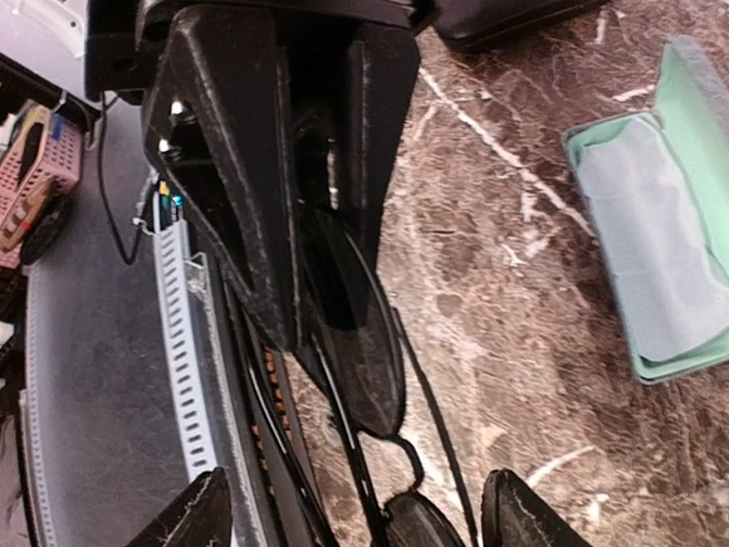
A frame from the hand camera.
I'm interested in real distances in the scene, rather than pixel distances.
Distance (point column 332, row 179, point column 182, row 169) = 1.7 inches
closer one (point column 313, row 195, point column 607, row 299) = point column 313, row 195
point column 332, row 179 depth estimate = 4.3 inches
